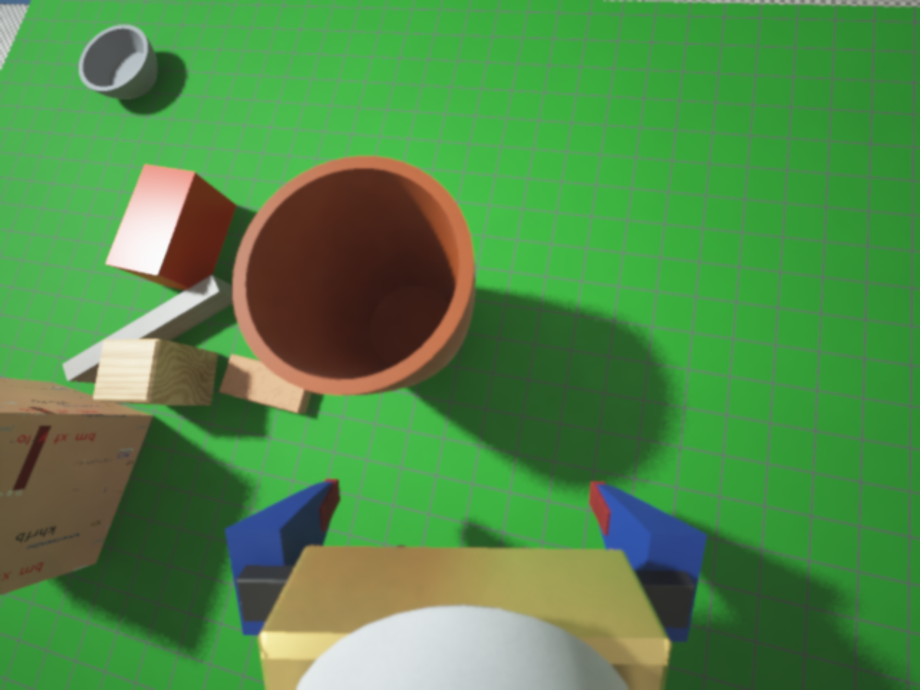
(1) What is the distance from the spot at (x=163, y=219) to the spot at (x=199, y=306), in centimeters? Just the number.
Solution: 5
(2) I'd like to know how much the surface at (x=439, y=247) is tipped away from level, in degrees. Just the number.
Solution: 80
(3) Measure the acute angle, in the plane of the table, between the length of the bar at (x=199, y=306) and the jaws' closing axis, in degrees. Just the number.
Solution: 30
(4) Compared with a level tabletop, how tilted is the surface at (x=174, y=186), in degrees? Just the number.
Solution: 0
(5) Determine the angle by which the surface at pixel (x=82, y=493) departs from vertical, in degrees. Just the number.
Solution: 0
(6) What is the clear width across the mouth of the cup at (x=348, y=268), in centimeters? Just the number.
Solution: 8
